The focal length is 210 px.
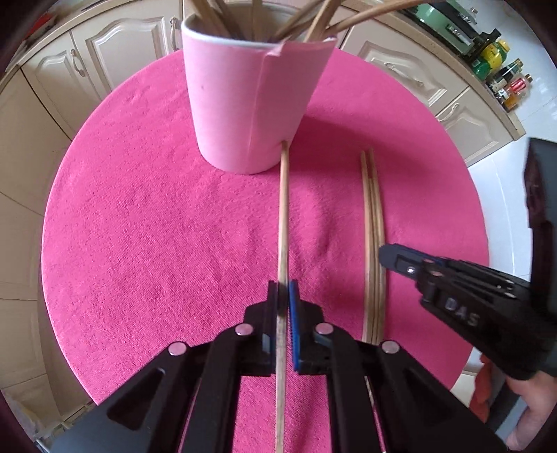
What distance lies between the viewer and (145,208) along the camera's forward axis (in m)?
0.135

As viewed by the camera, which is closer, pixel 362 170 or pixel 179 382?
pixel 179 382

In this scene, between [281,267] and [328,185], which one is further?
[328,185]

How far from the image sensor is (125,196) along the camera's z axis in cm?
13.4

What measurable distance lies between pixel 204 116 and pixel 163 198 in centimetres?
7.0

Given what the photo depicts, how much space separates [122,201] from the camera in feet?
0.434

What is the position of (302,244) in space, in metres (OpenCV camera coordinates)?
(0.016, 0.008, 0.153)

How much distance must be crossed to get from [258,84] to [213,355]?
4.18 inches

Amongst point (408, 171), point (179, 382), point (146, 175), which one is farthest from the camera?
point (408, 171)

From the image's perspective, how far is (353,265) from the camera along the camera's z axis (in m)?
0.158

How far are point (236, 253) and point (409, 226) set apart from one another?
15.8cm

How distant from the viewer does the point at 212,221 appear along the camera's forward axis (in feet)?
0.473

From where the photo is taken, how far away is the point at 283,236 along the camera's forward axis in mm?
129

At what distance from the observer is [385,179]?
0.185m

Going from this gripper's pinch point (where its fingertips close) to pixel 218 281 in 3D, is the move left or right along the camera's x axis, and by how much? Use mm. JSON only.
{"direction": "left", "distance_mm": 41}

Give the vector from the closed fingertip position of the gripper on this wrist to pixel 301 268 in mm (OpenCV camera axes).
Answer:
(15, -10, 18)

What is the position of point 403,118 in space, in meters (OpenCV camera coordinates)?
(0.163, -0.153, 0.221)

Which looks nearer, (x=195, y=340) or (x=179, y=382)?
(x=179, y=382)

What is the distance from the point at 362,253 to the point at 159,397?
6.31 inches

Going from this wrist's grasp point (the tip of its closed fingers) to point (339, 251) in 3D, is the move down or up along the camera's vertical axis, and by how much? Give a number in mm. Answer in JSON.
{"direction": "up", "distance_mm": 21}

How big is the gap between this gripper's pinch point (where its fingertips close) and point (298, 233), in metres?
0.044

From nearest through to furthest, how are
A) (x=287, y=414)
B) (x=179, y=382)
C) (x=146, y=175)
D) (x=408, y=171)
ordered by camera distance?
(x=179, y=382), (x=287, y=414), (x=146, y=175), (x=408, y=171)

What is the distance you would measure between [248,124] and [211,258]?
8.8 centimetres

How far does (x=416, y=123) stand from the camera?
0.227 m

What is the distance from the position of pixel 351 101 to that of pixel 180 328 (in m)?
0.275

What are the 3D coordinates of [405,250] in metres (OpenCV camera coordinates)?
(0.091, 0.012, 0.137)

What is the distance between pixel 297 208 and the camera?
15.9 cm
